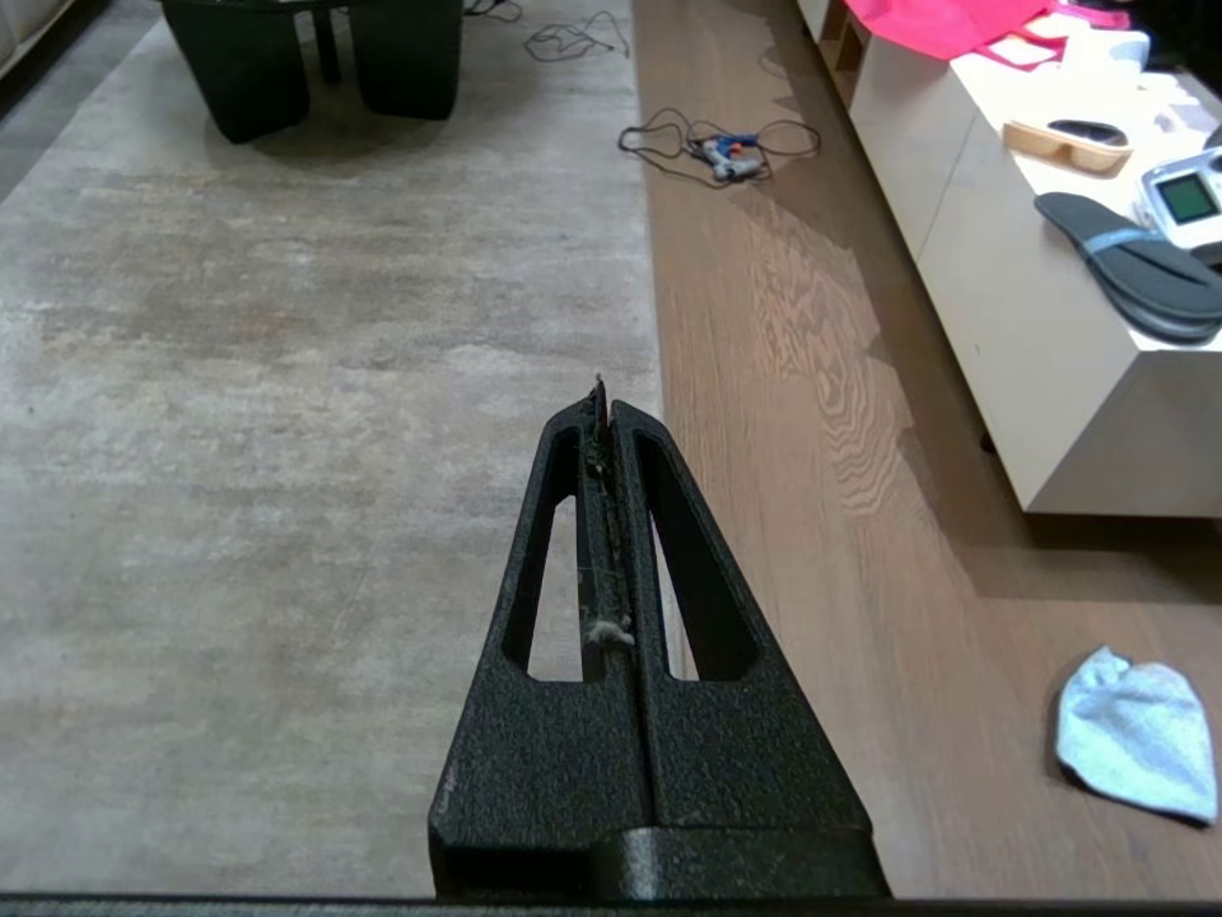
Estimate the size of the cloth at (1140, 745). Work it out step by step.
Actual size ≈ 18.1 cm
Edge pixels: (1124, 803), (1164, 665)
Size in the image = √((1164 − 1124)² + (803 − 665)²) = 144 px
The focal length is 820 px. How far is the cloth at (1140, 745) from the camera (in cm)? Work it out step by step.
Distance from the camera = focal length × actual size ÷ size in the image = 820 × 18.1 ÷ 144 = 103.1 cm
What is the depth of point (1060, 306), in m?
1.033
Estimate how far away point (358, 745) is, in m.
1.021
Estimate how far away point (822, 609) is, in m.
1.146
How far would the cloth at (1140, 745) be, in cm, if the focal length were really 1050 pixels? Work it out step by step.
Distance from the camera = focal length × actual size ÷ size in the image = 1050 × 18.1 ÷ 144 = 132.0 cm
